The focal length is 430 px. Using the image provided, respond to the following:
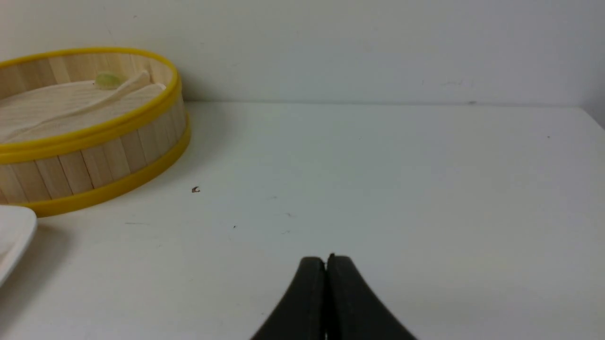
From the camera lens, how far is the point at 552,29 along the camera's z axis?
1.709 feet

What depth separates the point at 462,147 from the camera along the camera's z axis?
493 millimetres

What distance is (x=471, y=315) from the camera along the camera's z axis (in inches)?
12.03

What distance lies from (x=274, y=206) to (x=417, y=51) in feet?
0.957

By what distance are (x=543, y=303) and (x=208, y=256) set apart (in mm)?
259

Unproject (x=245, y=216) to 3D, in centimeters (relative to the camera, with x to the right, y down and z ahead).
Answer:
(-6.2, 3.6, 39.7)

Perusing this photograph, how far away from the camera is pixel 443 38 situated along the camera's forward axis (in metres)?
0.537

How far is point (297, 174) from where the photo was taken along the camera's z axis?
1.482ft

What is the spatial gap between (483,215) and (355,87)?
10.51 inches

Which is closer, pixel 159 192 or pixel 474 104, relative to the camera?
pixel 159 192

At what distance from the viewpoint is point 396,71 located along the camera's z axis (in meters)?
0.567

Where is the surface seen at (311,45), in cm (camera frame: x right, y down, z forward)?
(0.0, -17.1, 55.4)

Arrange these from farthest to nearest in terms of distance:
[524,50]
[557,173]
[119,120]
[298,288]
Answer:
[524,50] > [557,173] > [119,120] > [298,288]

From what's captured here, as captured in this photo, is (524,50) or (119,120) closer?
(119,120)

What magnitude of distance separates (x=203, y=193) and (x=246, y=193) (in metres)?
0.043

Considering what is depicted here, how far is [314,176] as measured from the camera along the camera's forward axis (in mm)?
448

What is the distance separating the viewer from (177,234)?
37.9cm

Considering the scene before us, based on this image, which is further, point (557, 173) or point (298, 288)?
point (557, 173)

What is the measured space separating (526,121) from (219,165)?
38.3 centimetres

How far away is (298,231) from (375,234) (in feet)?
0.221

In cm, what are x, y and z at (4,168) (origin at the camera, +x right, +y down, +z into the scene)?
(-26.3, -0.8, 36.8)

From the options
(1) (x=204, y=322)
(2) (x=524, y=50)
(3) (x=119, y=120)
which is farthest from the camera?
(2) (x=524, y=50)

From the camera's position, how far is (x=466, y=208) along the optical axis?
0.401 meters
